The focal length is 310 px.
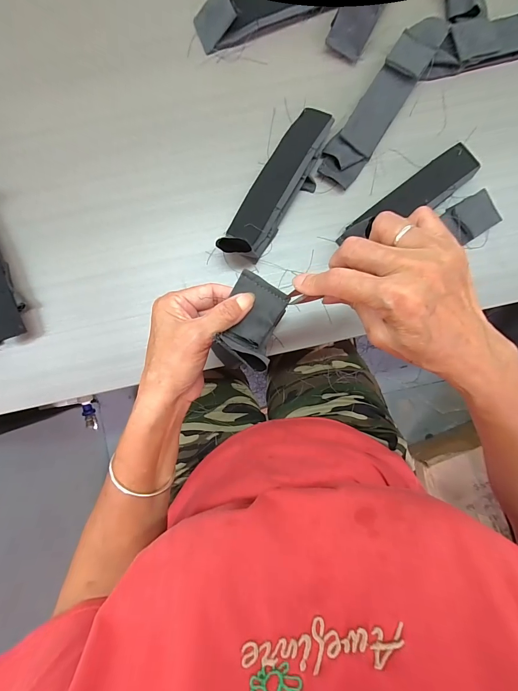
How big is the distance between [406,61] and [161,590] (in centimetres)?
56.6

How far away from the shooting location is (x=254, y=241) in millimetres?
376

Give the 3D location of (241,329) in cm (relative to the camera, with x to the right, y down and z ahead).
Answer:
(-1.4, -1.3, 25.5)

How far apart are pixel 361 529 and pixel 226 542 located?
94 mm

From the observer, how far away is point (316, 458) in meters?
0.332

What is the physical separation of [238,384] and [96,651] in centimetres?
37.0

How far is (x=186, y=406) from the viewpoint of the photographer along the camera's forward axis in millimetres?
263

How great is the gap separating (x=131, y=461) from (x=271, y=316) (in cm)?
16.2

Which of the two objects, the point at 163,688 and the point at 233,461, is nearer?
the point at 163,688

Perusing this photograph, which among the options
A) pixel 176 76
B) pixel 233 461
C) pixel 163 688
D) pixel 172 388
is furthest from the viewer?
pixel 176 76

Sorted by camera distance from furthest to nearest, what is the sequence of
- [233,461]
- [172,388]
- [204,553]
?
[233,461]
[172,388]
[204,553]

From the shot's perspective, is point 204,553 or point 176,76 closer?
point 204,553

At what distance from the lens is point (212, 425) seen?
0.455m

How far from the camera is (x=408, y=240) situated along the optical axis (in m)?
0.200

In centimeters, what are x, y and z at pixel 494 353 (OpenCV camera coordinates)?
(15.8, 0.6, 20.8)

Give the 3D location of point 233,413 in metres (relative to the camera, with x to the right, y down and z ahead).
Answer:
(-0.039, 0.103, 0.473)

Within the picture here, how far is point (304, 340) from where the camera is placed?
39.4 centimetres

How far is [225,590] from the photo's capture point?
18.2 cm

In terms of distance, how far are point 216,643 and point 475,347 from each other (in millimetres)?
229

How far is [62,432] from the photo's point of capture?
78.3 cm

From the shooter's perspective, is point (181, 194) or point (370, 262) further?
point (181, 194)

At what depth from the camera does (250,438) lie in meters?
0.397

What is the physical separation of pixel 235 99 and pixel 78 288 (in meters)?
0.309
